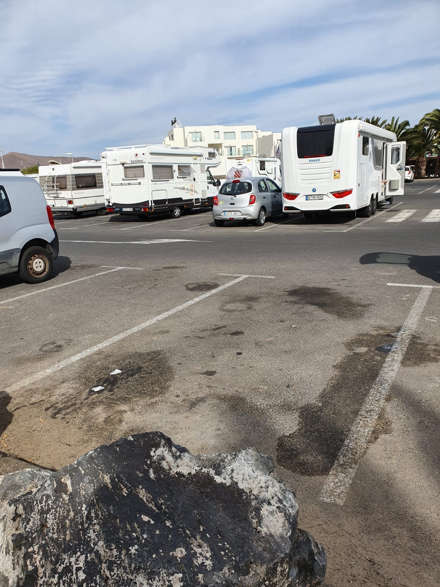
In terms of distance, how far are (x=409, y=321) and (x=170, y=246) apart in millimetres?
8747

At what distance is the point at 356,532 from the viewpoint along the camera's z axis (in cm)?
277

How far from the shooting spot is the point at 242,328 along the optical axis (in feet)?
21.0

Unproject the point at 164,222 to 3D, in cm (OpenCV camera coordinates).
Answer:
(-243, -313, 2186)

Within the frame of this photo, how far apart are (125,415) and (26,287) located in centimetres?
616

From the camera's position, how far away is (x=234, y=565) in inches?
71.7

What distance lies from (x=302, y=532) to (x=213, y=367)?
3.08 metres

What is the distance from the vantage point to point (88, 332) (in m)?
6.52

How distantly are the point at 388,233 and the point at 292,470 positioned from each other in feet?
40.4

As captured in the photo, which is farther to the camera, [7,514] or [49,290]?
[49,290]

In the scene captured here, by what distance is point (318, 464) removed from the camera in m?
3.41

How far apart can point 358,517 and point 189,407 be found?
1.81 m

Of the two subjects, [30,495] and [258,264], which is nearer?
[30,495]

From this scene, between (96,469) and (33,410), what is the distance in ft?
8.52

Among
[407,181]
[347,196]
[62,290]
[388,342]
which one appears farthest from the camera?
[407,181]

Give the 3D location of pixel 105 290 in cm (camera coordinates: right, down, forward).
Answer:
(-206, -6, 889)

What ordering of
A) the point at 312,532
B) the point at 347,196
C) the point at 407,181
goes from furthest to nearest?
the point at 407,181, the point at 347,196, the point at 312,532

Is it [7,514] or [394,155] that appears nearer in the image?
[7,514]

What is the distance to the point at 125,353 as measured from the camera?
5.64 meters

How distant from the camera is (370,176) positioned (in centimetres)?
1798

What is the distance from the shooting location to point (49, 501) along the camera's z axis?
6.47ft

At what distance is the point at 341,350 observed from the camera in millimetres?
5441

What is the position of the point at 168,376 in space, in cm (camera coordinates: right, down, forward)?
(-52, 84, 497)
